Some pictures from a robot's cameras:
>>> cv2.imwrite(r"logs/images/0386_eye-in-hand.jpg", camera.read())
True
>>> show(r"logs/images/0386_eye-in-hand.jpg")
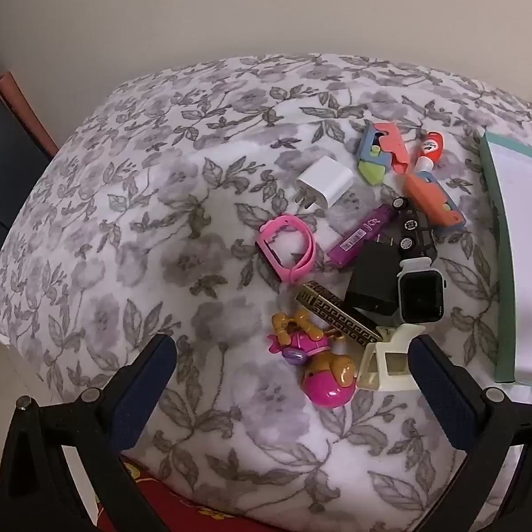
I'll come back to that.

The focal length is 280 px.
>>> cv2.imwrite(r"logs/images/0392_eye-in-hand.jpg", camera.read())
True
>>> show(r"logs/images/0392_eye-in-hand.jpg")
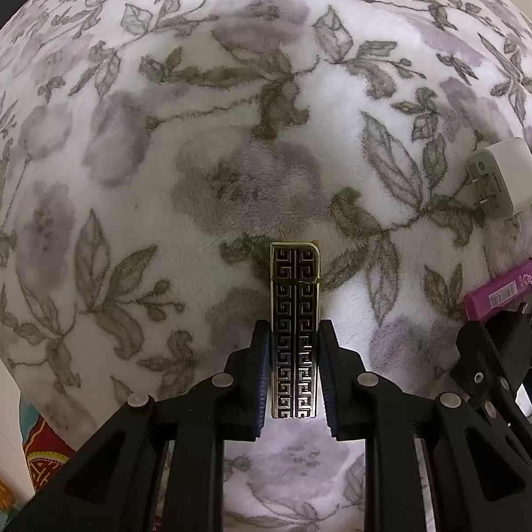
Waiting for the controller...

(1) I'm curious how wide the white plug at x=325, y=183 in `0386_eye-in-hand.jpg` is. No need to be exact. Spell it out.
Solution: fifty-nine millimetres
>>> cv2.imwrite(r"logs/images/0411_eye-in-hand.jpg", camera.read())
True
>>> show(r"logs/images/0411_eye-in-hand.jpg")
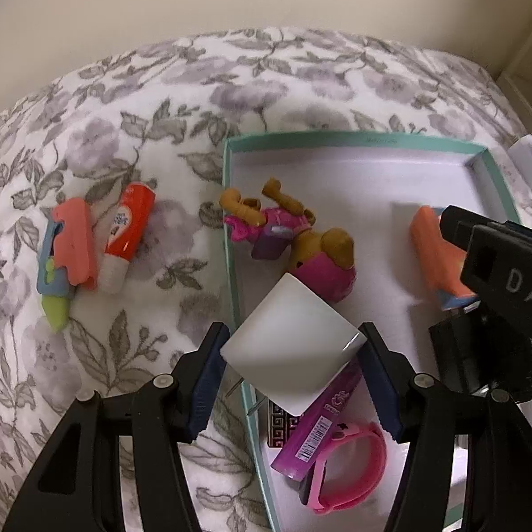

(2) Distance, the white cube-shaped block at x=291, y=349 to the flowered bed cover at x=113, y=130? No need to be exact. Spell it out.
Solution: two hundred forty-six millimetres
